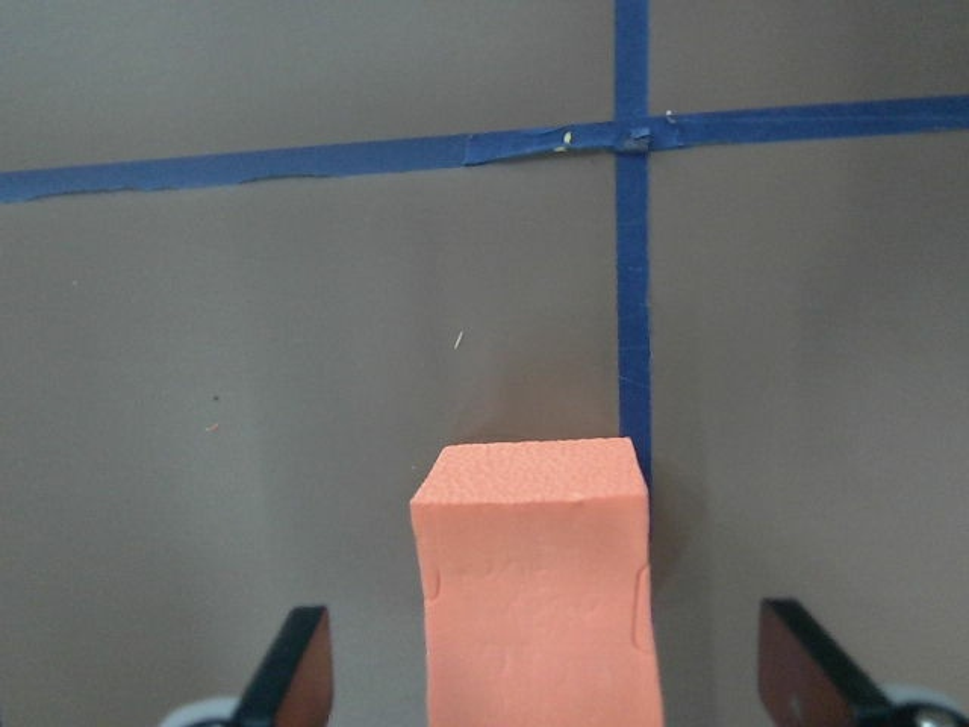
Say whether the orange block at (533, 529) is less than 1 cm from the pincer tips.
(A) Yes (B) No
(B)

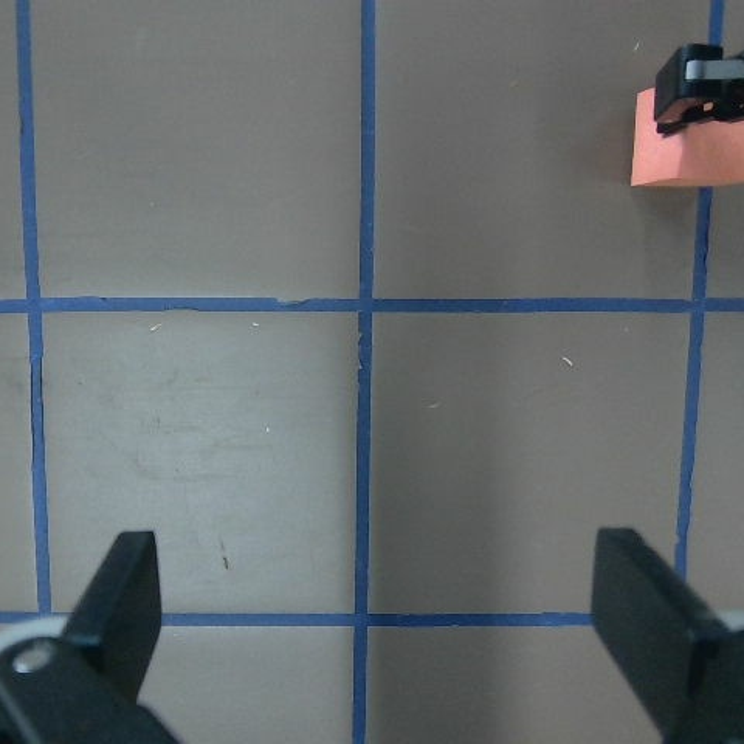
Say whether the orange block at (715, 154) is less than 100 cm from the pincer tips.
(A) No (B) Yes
(B)

